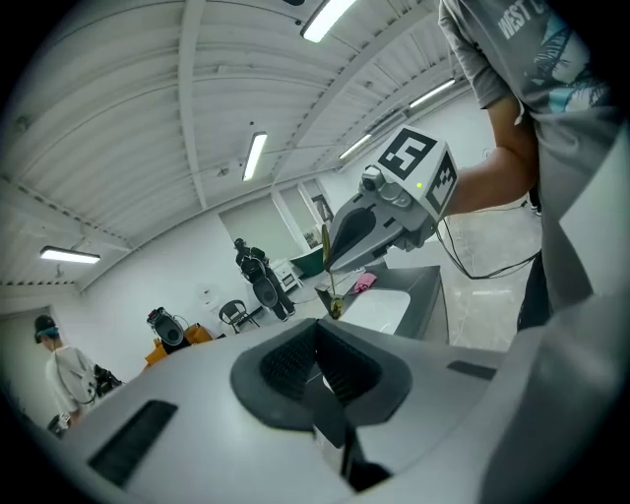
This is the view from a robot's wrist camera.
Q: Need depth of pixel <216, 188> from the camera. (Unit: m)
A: 2.51 m.
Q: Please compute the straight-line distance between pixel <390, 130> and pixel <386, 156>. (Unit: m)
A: 4.86 m.
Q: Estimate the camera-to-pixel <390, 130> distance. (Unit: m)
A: 3.20 m.
